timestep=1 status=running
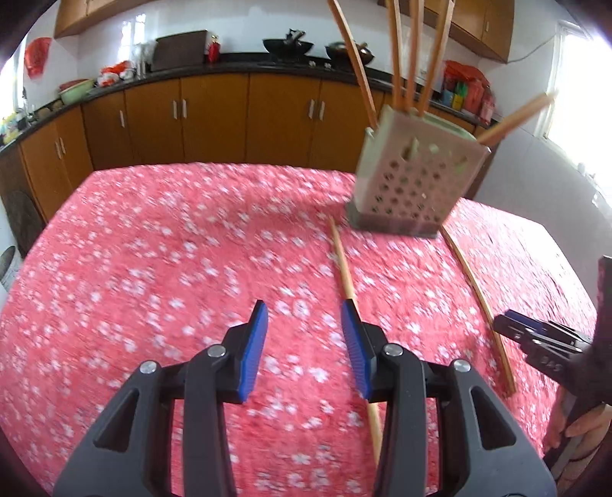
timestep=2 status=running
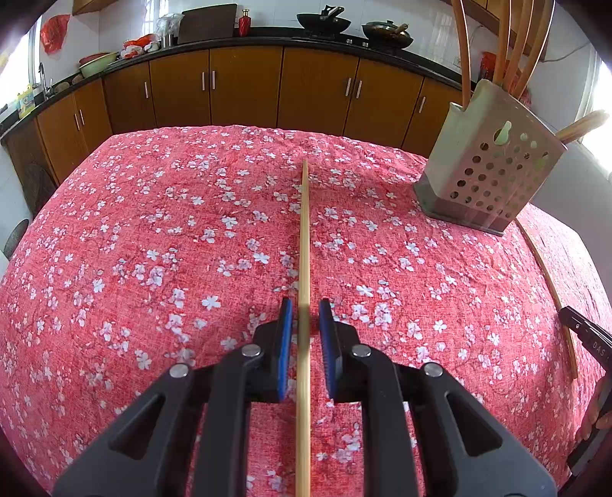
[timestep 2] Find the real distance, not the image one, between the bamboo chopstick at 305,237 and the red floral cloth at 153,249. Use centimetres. 10.8 centimeters or so.
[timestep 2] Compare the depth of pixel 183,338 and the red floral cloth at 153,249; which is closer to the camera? Pixel 183,338.
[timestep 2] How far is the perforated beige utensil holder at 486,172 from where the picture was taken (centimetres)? Roughly 15.5 centimeters from the viewpoint.
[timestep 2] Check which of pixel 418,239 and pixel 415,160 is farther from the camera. Probably pixel 415,160.
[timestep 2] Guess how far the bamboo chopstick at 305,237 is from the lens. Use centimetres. Close to 15.9 centimeters.
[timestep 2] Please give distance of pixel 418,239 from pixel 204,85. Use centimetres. They're about 129.6 centimeters apart.
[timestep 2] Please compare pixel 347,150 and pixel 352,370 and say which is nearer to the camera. Pixel 352,370 sits closer.
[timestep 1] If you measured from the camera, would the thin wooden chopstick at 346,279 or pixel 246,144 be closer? The thin wooden chopstick at 346,279 is nearer the lens.
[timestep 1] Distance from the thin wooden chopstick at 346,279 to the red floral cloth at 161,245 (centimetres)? Roughly 18.5 centimeters.
